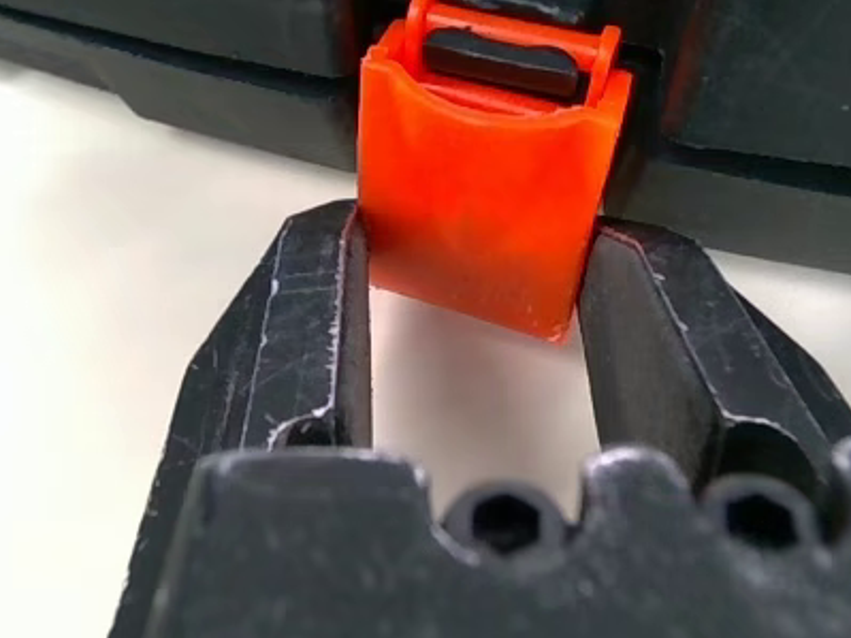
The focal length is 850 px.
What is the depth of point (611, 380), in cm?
9.1
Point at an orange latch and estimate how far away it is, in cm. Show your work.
Pixel: (480, 171)
Edge pixels: (360, 125), (601, 188)
Span in pixels = sqrt((601 - 360)^2 + (188 - 125)^2) = 249 px
Actual span: about 2.5 cm
Distance from the camera = focal length * actual span / span in pixels = 850 * 2.5 / 249 = 8.5 cm
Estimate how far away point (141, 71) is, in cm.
11.2
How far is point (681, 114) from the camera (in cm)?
8.9
